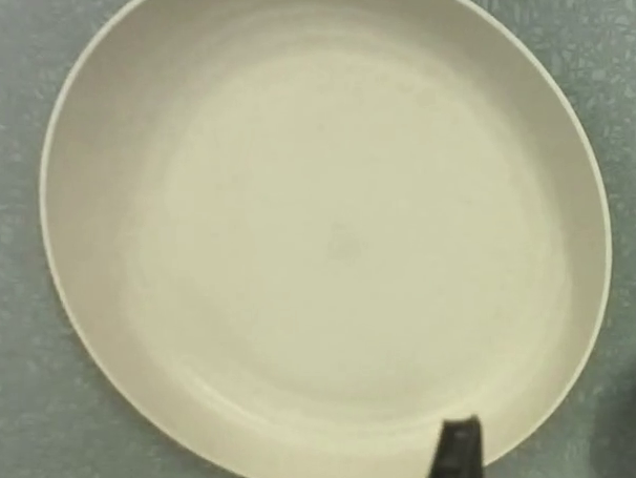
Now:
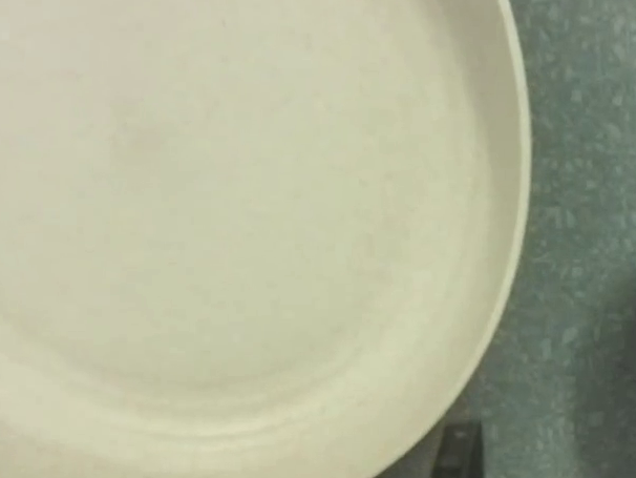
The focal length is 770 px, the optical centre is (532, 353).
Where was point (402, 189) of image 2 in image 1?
[511, 295]
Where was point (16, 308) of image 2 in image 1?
[229, 337]
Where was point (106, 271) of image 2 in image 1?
[301, 321]
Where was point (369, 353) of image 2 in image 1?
[471, 390]
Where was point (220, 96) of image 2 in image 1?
[405, 226]
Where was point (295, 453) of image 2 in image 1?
[414, 449]
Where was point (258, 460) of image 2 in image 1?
[387, 451]
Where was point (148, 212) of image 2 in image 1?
[339, 288]
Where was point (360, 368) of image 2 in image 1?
[463, 398]
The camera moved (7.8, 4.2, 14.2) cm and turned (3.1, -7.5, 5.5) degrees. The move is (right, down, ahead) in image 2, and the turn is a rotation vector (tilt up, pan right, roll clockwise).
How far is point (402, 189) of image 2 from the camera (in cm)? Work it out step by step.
Same point in image 1: (511, 295)
Lens distortion: small
Corrected for the turn = (511, 295) rotated by (-3.1, 7.5, -5.5) degrees = (608, 334)
Disparity in x = 608 - 402 = 206 px
Pixels from centre = 608 - 532 = 76 px
Depth = (focal length * move right - pixels from centre * move ahead) / disparity = (770 * 7.8 - 76 * 14.2) / 206 = (6006 - 1079.2) / 206 = 4926.8 / 206 = 23.9 cm
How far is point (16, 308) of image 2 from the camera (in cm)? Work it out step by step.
Same point in image 1: (229, 337)
Lens distortion: small
Corrected for the turn = (229, 337) rotated by (-3.1, 7.5, -5.5) degrees = (342, 402)
Disparity in x = 342 - 16 = 326 px
Pixels from centre = 342 - 532 = -190 px
Depth = (focal length * move right - pixels from centre * move ahead) / disparity = (770 * 7.8 - (-190) * 14.2) / 326 = (6006 - (-2698)) / 326 = 8704 / 326 = 26.7 cm
